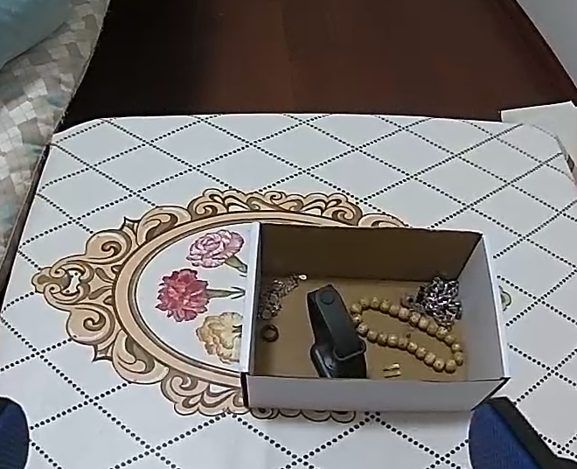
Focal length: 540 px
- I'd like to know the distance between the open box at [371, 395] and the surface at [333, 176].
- 236 mm
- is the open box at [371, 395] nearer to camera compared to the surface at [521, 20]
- yes
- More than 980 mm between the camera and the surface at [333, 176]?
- no
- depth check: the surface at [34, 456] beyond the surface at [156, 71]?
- no
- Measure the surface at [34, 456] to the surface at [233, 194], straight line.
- 292 mm
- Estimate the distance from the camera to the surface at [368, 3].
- 1545 mm
